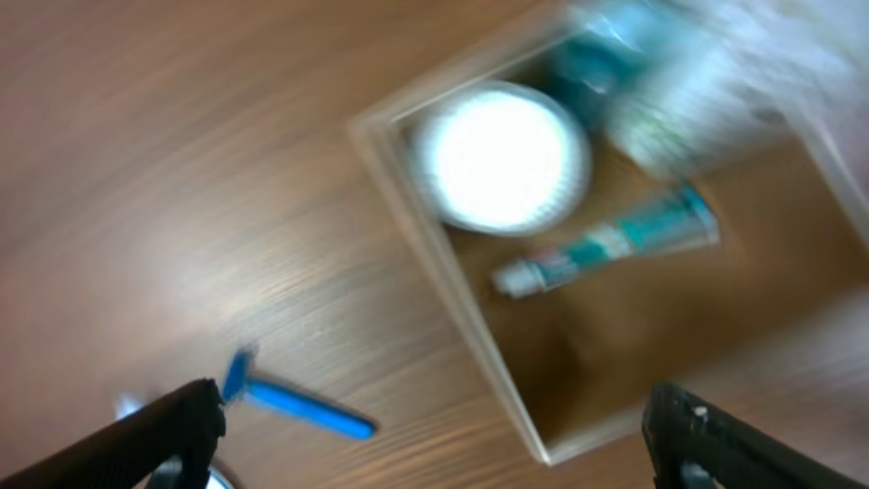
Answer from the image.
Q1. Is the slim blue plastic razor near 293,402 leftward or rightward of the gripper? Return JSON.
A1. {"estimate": "left"}

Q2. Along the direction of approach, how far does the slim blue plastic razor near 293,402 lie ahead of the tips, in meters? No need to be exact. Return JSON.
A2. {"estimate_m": 0.15}

